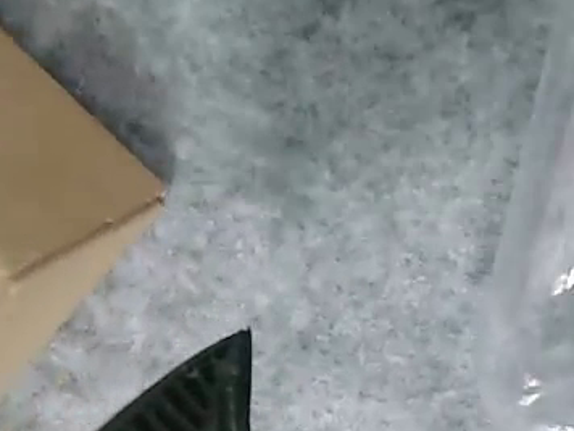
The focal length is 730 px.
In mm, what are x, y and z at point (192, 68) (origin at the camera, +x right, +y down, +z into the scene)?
(-19, -29, 147)

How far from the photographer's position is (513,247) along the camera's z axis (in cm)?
13.7

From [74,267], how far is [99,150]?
26 mm

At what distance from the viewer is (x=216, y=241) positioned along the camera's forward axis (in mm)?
156

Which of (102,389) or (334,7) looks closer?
(334,7)

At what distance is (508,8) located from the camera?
4.99 inches

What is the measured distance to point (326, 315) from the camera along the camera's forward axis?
0.153 meters

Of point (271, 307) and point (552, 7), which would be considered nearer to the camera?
point (552, 7)

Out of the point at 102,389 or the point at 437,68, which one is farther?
the point at 102,389

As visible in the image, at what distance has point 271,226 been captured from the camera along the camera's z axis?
15.2cm

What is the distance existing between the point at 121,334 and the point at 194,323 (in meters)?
0.019

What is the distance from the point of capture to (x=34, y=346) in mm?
163

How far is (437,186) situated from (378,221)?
1.4 centimetres

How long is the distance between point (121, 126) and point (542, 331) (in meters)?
0.096

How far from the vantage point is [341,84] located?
13.9cm

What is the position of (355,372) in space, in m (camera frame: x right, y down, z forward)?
(0.015, 0.034, 0.155)

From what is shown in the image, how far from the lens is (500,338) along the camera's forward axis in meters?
0.143

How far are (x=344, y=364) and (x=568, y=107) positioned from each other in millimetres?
69

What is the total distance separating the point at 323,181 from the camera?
14.6 centimetres

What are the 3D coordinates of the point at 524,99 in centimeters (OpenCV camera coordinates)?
(4.3, -2.1, 13.0)
